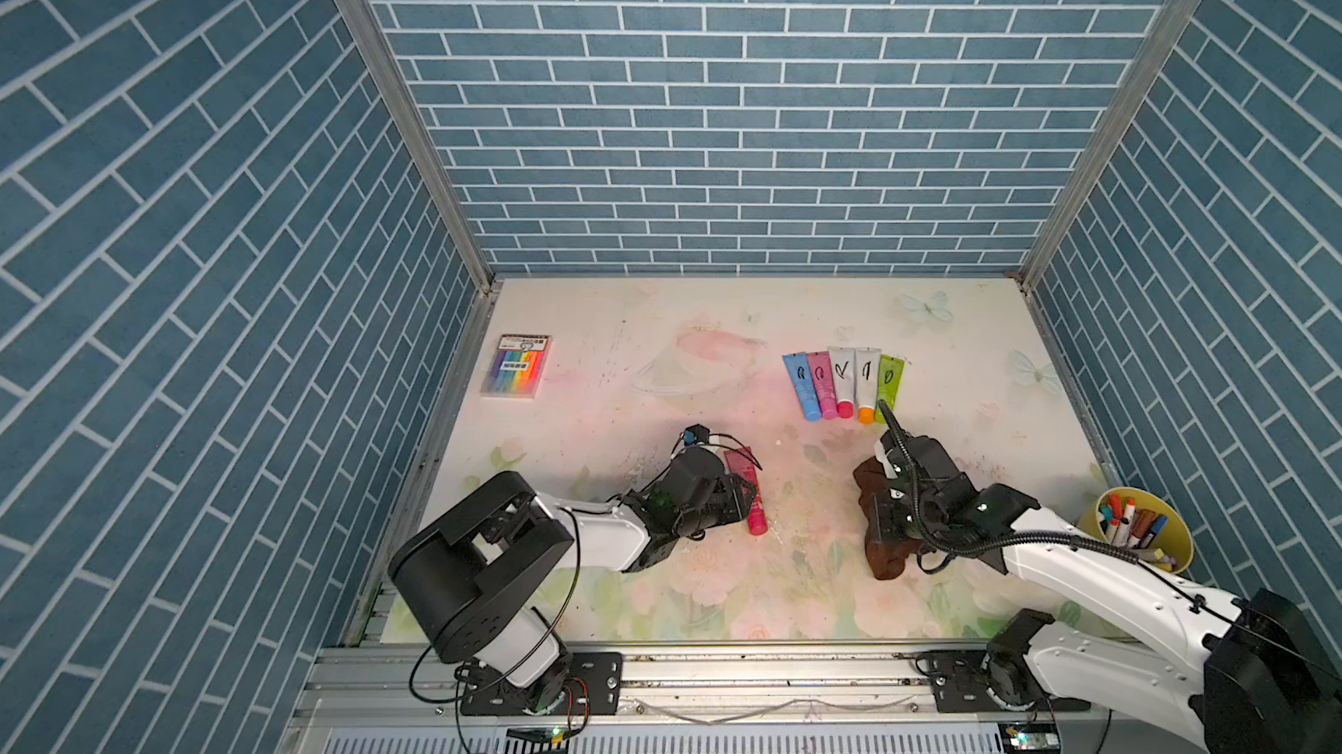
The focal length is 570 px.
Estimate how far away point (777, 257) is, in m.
1.241
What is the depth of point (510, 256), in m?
1.224
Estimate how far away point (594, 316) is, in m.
1.174
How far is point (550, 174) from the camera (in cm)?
106.9
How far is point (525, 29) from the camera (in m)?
0.873
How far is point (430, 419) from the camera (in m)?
1.067
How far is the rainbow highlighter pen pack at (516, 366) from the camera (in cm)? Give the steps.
Opposite edges: (507, 398), (524, 334)
Physical span ≈ 12.5 cm
Span in the image = √((524 − 507)² + (398 − 334)²) = 66 px
Distance = focal length × physical span ÷ span in the image = 570 × 12.5 ÷ 66 = 108.0 cm
